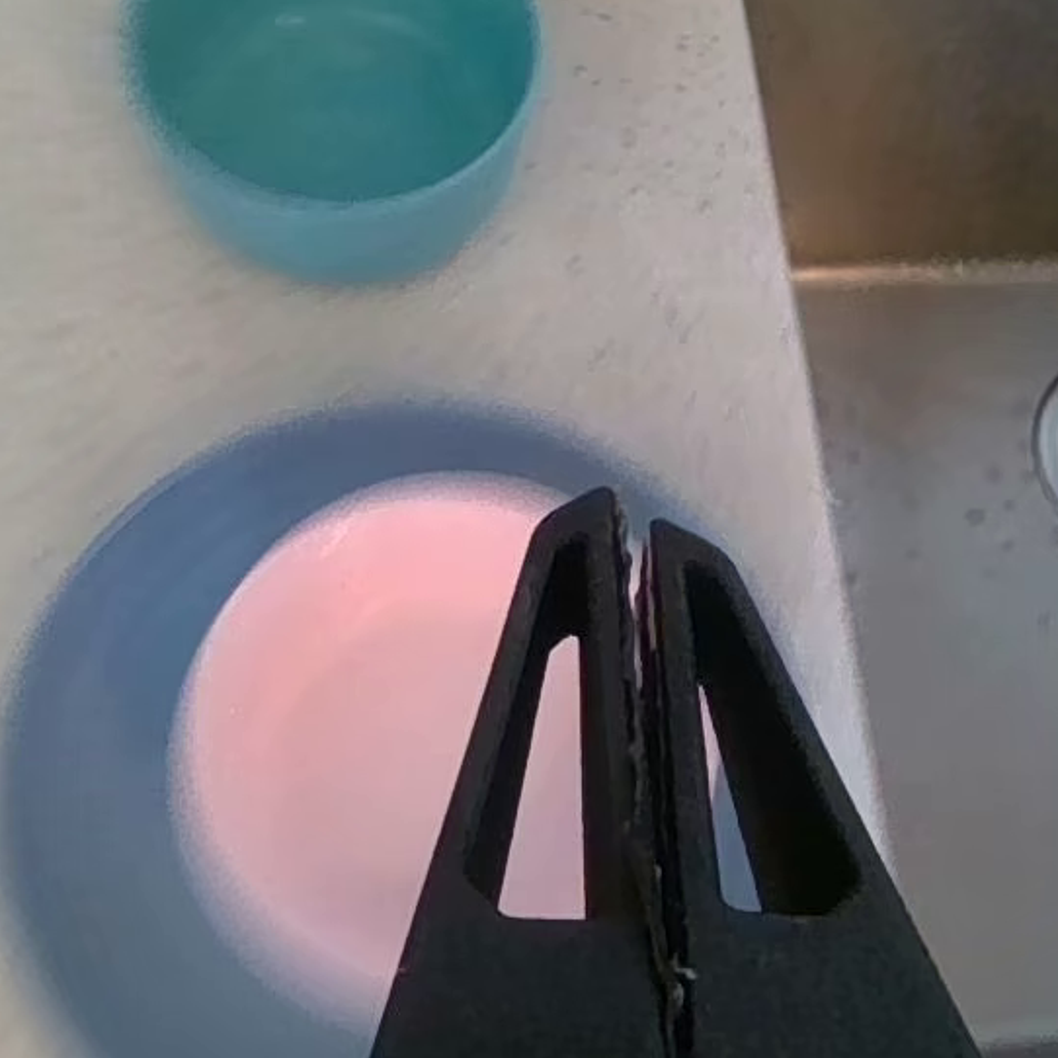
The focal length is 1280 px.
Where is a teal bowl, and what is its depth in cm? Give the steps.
Position in the image: (332, 14)
Opposite edges: (129, 79), (535, 79)
Size in pixels = 535 - 129 = 406 px
True size ~ 10.9 cm
Depth = focal length * true size / size in pixels = 1280 * 10.9 / 406 = 34.4 cm
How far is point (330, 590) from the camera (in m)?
0.30
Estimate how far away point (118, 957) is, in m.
0.28
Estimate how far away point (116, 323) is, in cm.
34.4
